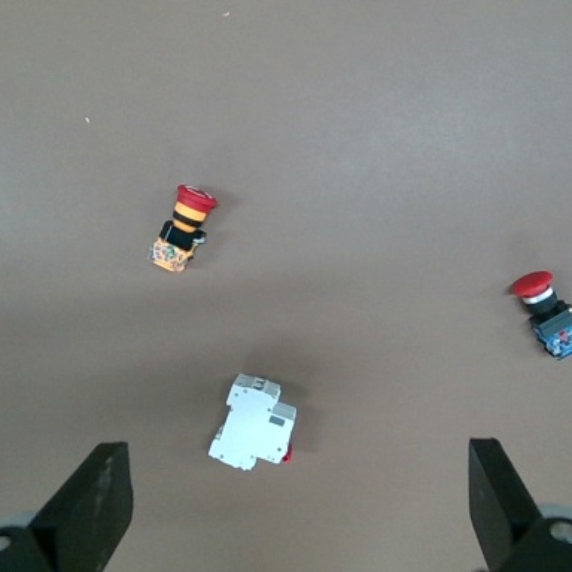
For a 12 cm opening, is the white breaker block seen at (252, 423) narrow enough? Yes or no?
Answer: yes
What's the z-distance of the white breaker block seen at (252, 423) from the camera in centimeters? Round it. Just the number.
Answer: 53
